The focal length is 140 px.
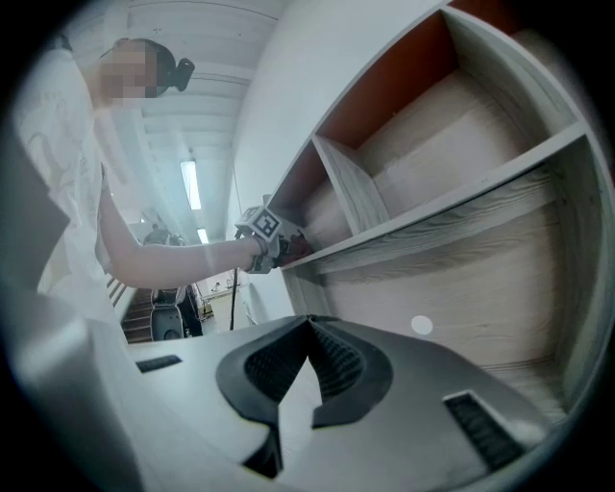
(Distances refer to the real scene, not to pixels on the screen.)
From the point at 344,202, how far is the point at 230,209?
237.9 cm

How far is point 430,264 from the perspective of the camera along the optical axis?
0.22 metres

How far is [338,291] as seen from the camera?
0.44 metres

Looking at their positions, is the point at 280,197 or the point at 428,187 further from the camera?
the point at 280,197

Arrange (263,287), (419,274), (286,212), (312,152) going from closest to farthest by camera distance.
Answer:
(419,274) < (312,152) < (286,212) < (263,287)

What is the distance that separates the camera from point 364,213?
22.8 centimetres

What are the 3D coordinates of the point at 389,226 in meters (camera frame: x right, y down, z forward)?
(0.100, -0.021, 0.163)

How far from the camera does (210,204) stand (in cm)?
277.8

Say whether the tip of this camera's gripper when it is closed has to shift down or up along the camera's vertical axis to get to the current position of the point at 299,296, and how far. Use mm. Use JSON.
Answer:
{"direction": "down", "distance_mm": 120}

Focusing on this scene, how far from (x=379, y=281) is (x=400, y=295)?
0.06 meters

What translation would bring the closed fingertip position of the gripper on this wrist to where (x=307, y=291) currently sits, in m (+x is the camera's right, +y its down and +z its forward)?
(0.004, 0.109, 0.363)

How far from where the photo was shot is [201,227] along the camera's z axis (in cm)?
344.6

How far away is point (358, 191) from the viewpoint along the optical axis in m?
0.24

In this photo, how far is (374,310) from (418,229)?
0.24m

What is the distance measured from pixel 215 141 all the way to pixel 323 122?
2.22m

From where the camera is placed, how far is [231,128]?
1.47 metres

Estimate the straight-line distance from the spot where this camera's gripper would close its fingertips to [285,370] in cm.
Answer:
4.3

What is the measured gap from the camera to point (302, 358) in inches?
3.63

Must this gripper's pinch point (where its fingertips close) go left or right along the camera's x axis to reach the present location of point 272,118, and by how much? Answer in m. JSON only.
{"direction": "left", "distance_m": 0.191}

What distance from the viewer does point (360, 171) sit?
27.9 centimetres

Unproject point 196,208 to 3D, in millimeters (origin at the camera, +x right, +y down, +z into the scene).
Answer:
(-2099, -665, 2303)

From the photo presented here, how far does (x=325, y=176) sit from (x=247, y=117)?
51.00 inches

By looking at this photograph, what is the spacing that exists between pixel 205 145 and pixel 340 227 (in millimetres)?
2326

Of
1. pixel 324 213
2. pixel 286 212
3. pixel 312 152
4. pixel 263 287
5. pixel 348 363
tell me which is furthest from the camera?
pixel 263 287

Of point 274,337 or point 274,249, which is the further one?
point 274,249

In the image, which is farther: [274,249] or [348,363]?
[274,249]

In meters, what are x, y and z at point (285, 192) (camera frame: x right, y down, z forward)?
(-0.066, -0.153, 0.423)
